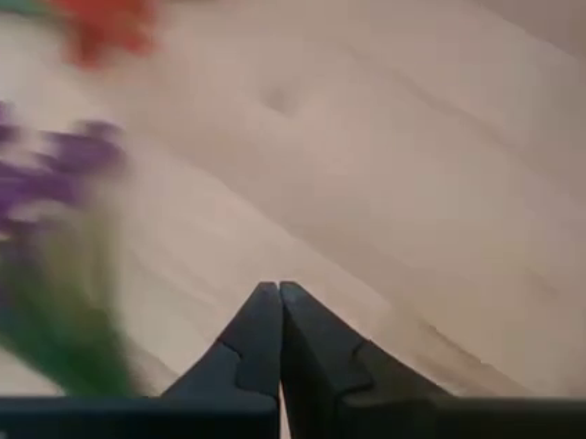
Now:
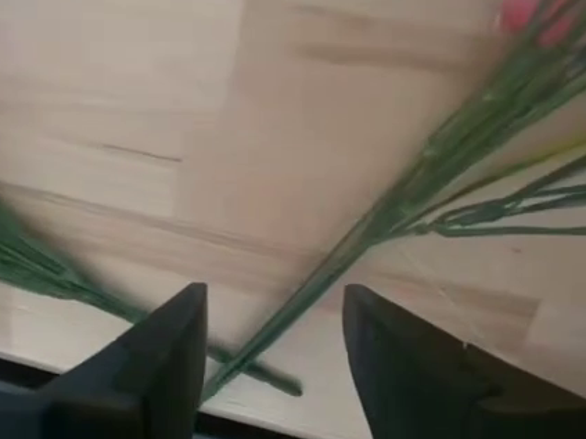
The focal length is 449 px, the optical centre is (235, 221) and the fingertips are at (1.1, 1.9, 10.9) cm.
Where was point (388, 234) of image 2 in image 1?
out of view
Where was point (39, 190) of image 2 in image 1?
[150, 355]
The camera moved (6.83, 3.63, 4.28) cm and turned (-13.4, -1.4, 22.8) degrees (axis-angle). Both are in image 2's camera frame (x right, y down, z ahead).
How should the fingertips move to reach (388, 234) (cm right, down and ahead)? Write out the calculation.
Same point in image 1: out of view, so can't triangulate
Depth by eye ~ 18.5 cm
Right of the camera = (x - centre x) * depth / focal length = (388 - 235) * 18.5 / 449 = 6.3 cm
Down from the camera = (y - centre y) * depth / focal length = (234 - 221) * 18.5 / 449 = 0.5 cm
From the fingertips = (right, down, depth) - fingertips = (6.3, 0.5, 18.5) - (1.1, 1.9, 10.9) = (5.2, -1.4, 7.6) cm
If I closed now, would that point be between the fingertips? no
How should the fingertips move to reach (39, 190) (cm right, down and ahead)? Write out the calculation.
Same point in image 1: (150, 355)
Lens distortion: small
With the camera's turn undone = (150, 355) rotated by (13.4, 1.4, -22.8) degrees = (200, 268)
Disparity in x = 200 - 39 = 161 px
Pixels from centre = 200 - 235 = -35 px
Depth = (focal length * move right - pixels from centre * move ahead) / disparity = (449 * 6.83 - (-35) * 4.28) / 161 = (3066.67 - (-149.8)) / 161 = 3216.47 / 161 = 20.0 cm
Right of the camera = (x - centre x) * depth / focal length = (39 - 235) * 20.0 / 449 = -8.7 cm
Down from the camera = (y - centre y) * depth / focal length = (190 - 221) * 20.0 / 449 = -1.4 cm
From the fingertips = (right, down, depth) - fingertips = (-8.7, -1.4, 20.0) - (1.1, 1.9, 10.9) = (-9.8, -3.3, 9.1) cm
If I closed now, would that point be between the fingertips? no
